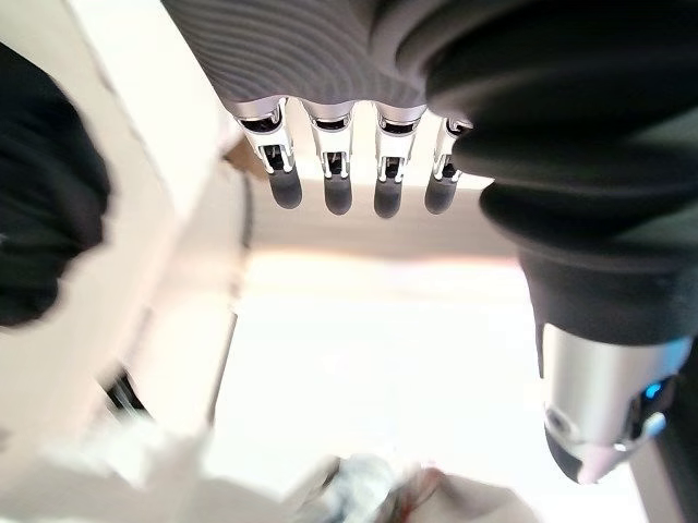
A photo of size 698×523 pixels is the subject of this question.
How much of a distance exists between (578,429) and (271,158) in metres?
0.209

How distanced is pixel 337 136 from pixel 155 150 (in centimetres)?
65.3

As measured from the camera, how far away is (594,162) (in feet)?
0.207

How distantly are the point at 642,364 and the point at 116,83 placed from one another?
693 mm

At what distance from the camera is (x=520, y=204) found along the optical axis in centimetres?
8.8

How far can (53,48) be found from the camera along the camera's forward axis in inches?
15.79

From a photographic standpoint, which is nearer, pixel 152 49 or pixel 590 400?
pixel 590 400

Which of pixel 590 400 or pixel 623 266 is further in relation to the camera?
pixel 590 400

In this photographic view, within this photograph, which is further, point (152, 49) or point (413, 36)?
point (152, 49)

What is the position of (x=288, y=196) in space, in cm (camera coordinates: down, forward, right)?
(-3.8, 15.2, -3.1)

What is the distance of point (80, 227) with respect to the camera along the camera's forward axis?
36.2 cm

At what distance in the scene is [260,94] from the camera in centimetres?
9.0

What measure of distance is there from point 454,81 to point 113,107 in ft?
2.047

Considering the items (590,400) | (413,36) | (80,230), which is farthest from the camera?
(80,230)

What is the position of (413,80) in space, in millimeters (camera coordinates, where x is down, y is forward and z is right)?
(-48, 81, 13)

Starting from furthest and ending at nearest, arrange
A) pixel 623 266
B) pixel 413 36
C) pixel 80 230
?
pixel 80 230 → pixel 623 266 → pixel 413 36

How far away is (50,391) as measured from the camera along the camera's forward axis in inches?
17.60

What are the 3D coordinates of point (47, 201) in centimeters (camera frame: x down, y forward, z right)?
(-7.7, 32.4, -29.4)

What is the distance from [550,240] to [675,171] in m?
0.028

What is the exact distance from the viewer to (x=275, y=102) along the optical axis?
3.90 inches

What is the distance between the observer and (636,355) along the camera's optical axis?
142 mm

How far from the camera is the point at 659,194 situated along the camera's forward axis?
66mm

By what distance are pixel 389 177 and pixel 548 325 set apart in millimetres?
98
